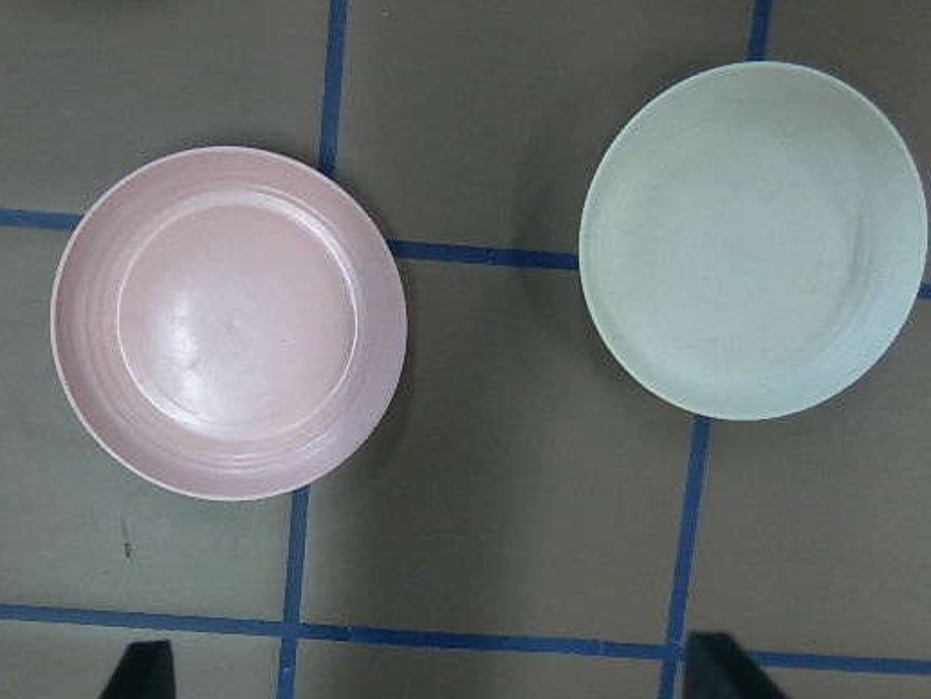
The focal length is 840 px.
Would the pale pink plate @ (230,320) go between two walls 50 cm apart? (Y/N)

Y

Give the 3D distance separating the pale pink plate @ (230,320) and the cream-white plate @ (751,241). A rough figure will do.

about 31 cm

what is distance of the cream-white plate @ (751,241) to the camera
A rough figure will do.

about 50 cm

